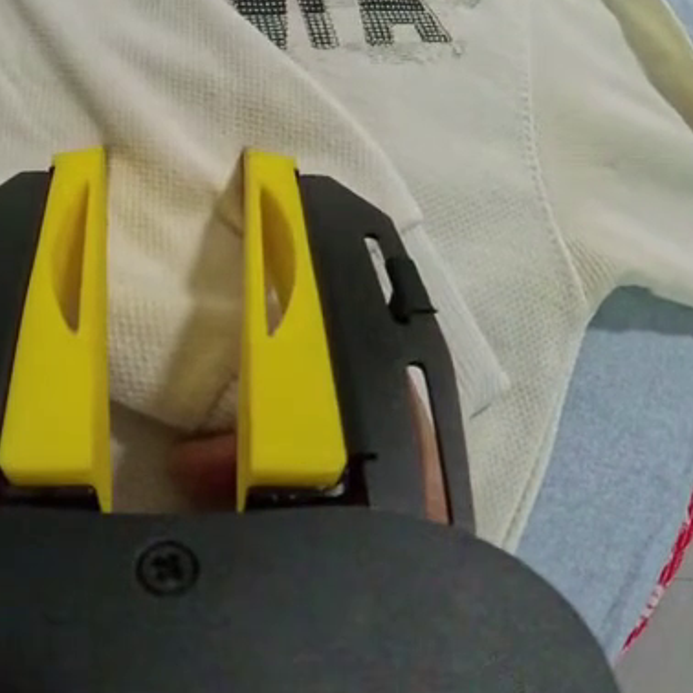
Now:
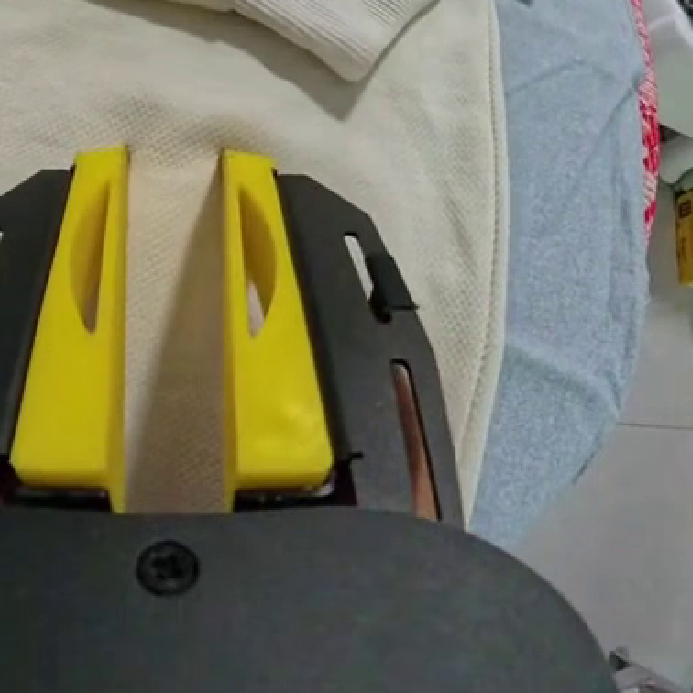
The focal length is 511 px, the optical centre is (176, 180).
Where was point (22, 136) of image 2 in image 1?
out of view
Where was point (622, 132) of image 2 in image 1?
[651, 548]
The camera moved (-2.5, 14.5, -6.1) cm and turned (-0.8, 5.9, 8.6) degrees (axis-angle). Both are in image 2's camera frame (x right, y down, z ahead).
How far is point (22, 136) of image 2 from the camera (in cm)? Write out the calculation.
Match in image 1: out of view, so can't triangulate
Depth by eye ≈ 18.4 cm
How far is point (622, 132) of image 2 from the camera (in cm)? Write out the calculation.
Match in image 1: (651, 548)
Lens distortion: too large to triangulate
Depth by eye ≈ 20.4 cm
